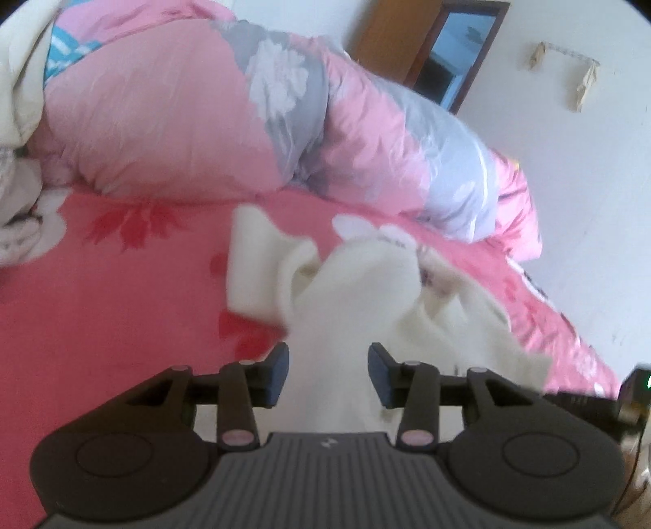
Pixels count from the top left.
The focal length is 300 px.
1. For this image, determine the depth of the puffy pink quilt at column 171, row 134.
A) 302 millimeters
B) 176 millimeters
A) 302 millimeters
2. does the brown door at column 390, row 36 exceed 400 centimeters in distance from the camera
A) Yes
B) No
B) No
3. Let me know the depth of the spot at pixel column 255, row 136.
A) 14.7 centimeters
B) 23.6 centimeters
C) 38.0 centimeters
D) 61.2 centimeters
C) 38.0 centimeters
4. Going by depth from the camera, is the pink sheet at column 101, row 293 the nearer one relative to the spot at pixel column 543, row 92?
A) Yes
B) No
A) Yes
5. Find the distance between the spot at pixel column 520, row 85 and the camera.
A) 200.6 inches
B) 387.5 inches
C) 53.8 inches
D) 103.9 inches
C) 53.8 inches
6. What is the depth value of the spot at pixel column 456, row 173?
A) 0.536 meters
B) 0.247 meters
A) 0.536 meters
